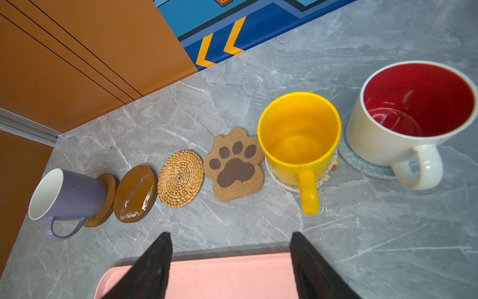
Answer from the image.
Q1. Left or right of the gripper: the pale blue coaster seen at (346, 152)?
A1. Right.

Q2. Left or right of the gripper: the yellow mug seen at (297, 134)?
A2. Right.

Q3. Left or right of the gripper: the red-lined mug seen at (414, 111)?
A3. Right.

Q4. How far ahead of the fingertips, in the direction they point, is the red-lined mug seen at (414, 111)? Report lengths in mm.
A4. ~135 millimeters.

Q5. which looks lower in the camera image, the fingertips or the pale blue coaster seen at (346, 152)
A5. The fingertips.

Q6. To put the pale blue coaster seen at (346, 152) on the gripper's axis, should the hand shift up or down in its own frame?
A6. Down.

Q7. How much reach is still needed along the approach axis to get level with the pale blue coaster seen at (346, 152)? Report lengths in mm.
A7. ~142 millimeters.

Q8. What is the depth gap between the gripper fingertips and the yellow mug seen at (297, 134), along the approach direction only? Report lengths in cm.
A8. ~16.8 centimeters.

